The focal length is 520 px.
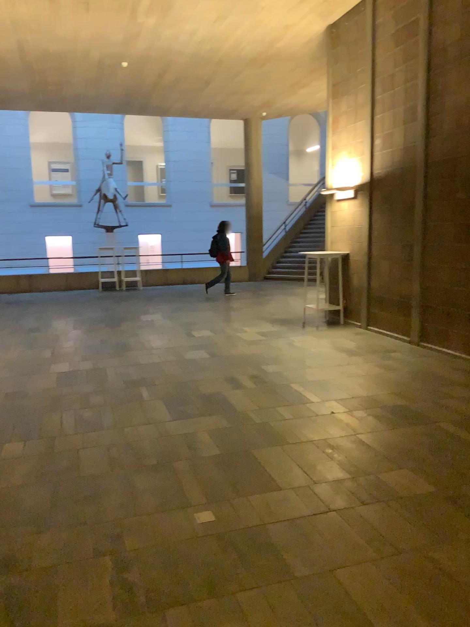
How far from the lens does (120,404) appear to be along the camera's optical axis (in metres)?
4.62

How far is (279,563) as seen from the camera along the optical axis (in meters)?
2.40

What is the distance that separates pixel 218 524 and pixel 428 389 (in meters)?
2.84

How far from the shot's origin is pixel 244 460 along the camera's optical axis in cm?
348

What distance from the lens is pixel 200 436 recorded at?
3912 millimetres

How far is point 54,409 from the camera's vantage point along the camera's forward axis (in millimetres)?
4488

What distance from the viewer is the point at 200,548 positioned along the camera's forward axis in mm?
2523

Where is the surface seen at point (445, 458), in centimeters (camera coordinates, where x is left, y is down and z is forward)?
(-140, 100, 342)

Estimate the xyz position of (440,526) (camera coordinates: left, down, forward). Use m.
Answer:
(-1.06, 1.12, 2.65)

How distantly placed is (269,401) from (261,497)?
168cm

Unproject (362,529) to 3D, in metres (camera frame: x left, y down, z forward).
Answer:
(-0.66, 1.14, 2.66)

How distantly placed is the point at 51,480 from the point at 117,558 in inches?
38.9

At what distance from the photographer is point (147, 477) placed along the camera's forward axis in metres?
3.26

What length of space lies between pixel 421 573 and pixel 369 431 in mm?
1642

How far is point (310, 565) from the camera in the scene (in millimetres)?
2377

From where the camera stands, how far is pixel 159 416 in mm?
4332
